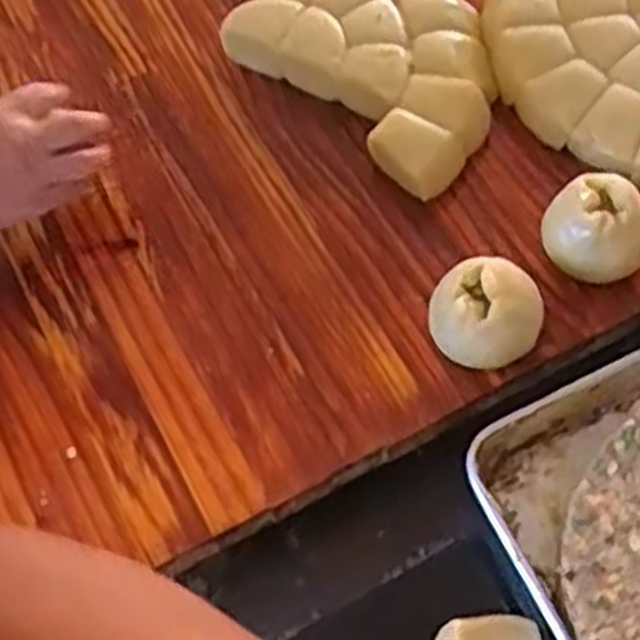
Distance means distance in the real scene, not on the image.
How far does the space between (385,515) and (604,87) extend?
0.364 m

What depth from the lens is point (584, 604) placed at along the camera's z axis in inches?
21.79

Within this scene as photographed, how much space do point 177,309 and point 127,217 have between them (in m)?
0.090

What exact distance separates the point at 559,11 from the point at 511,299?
0.300 metres

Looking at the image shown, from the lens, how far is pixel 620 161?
0.730 meters

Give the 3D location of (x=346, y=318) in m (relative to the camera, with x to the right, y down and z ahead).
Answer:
(0.020, -0.001, 0.714)

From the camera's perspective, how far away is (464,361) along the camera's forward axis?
65.2 cm

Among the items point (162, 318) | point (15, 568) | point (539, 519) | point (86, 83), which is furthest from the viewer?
point (86, 83)

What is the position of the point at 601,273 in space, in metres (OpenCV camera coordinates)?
(0.195, -0.033, 0.664)

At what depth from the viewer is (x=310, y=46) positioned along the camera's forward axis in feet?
2.613

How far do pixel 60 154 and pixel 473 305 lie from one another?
309 mm

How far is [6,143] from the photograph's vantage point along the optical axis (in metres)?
0.686

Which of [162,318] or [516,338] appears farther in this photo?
[162,318]

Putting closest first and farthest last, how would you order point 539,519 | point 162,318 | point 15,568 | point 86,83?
1. point 15,568
2. point 539,519
3. point 162,318
4. point 86,83

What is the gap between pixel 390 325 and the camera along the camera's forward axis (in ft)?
2.303

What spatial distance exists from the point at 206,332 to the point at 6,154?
17.7cm

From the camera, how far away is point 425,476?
692 mm

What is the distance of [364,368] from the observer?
2.243 ft

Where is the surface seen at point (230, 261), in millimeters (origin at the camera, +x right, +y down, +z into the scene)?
(-66, -43, 742)

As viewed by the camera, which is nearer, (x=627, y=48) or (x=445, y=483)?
(x=445, y=483)

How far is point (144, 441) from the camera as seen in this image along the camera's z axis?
66.9 cm

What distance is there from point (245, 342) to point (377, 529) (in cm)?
16.4

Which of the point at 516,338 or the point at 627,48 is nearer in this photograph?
the point at 516,338
